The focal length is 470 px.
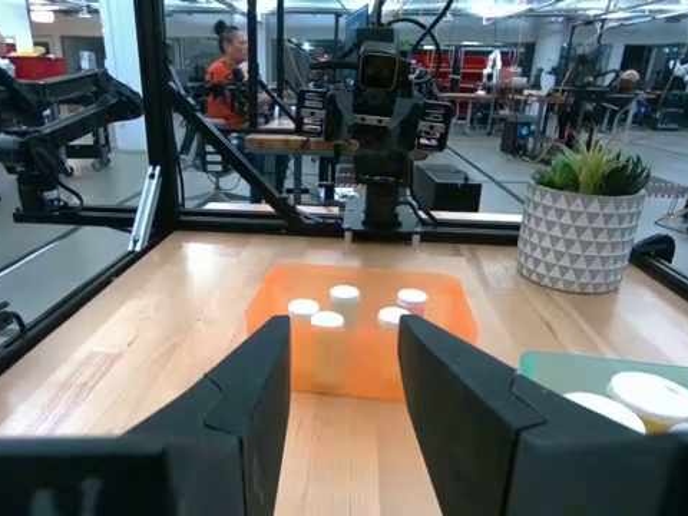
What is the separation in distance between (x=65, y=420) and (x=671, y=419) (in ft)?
1.33

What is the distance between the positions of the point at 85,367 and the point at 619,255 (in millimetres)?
610

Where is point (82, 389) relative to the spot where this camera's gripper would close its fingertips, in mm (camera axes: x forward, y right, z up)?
(264, -223, -92)

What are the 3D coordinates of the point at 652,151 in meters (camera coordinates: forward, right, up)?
(5.011, 3.179, 1.105)

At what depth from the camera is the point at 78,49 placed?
164.01 inches

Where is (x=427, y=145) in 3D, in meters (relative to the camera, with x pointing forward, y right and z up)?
(0.575, 0.101, 0.137)

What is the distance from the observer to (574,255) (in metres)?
0.59

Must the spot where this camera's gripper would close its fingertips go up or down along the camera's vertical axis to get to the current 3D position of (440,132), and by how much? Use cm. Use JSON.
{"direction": "up", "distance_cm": 17.0}

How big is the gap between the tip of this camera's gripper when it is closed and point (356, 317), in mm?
312

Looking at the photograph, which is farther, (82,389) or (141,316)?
(141,316)

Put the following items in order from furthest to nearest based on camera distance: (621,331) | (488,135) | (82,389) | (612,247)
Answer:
1. (488,135)
2. (612,247)
3. (621,331)
4. (82,389)

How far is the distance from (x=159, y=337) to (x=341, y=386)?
197mm

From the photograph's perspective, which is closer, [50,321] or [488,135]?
[50,321]

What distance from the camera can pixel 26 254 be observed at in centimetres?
271.4

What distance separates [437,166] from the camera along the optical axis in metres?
2.91

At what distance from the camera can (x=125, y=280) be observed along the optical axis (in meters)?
0.57

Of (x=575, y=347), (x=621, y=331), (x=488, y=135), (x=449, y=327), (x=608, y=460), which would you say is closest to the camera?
(x=608, y=460)

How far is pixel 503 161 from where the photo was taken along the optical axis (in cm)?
478.4

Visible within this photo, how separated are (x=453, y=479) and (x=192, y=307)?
47.9 cm

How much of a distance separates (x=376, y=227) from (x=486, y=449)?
694 mm

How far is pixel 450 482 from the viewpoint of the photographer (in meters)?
0.08

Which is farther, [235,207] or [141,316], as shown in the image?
[235,207]

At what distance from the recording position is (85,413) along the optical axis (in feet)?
1.14

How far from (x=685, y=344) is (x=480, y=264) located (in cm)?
25.5

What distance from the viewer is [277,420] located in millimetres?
81

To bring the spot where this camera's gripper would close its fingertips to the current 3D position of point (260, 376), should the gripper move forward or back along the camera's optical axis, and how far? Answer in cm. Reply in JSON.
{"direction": "back", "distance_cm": 3.7}

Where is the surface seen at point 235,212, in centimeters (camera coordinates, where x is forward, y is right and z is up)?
(80.7, -19.2, 8.0)
